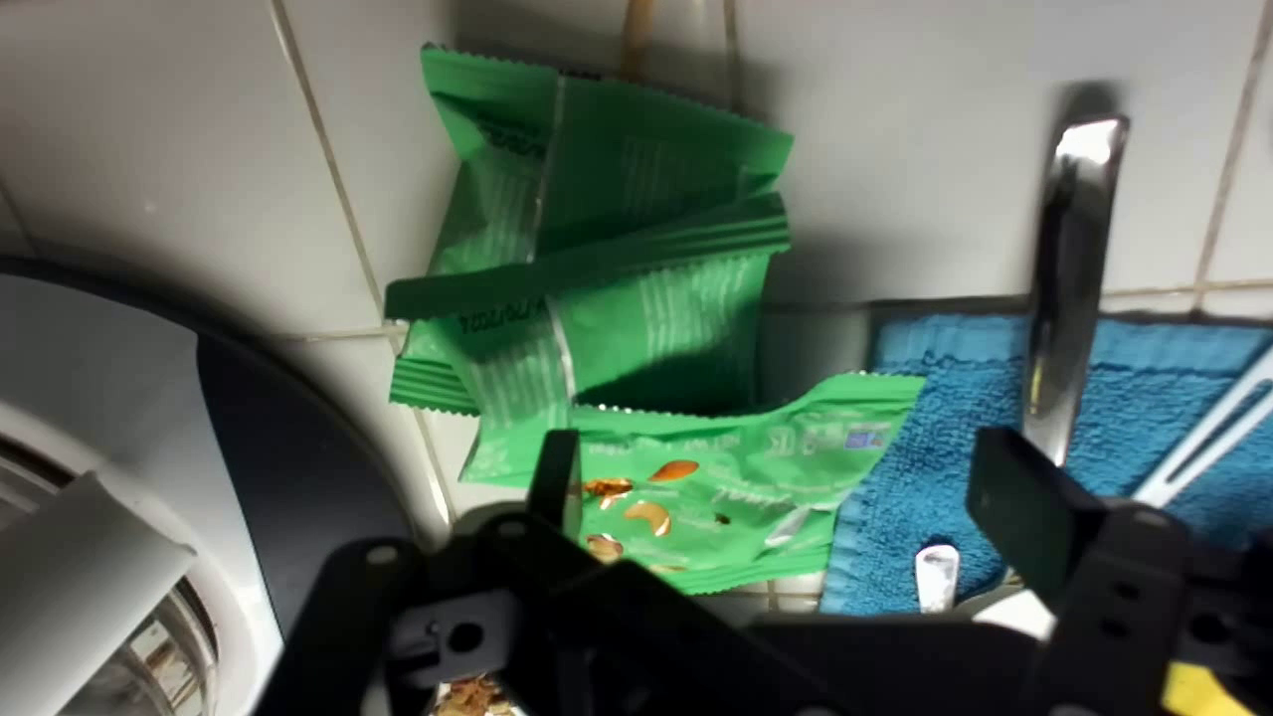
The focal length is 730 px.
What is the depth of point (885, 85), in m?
0.166
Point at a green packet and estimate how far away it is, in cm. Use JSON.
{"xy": [590, 286], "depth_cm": 14.5}
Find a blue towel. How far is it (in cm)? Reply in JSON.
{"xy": [1165, 369], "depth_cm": 18.7}
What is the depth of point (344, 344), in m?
0.230
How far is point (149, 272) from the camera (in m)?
0.228
